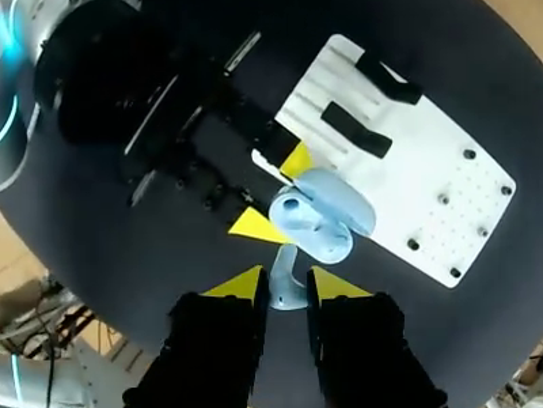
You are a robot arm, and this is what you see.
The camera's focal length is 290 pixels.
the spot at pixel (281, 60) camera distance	10.4 inches
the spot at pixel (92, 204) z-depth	12.5 inches
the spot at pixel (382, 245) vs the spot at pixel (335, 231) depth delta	5.9 inches
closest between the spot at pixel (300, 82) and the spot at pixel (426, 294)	the spot at pixel (300, 82)
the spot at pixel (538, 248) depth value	11.4 inches
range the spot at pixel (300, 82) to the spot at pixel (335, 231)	7.0 inches
